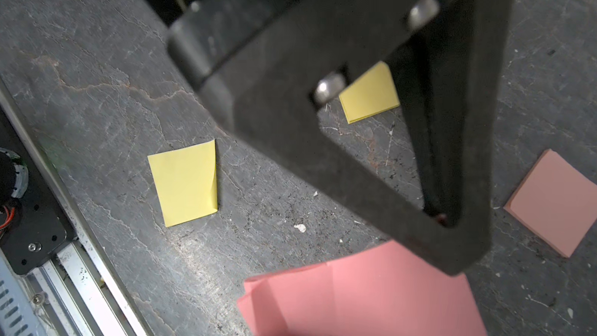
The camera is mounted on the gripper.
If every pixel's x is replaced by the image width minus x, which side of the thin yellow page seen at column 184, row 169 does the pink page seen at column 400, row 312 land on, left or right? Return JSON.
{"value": "left"}
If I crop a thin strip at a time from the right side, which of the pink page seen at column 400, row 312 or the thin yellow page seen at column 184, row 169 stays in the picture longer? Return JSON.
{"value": "the thin yellow page"}
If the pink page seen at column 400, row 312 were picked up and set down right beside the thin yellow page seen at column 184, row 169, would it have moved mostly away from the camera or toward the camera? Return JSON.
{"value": "away from the camera"}
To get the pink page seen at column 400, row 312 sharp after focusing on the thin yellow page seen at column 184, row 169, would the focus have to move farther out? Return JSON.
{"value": "no"}
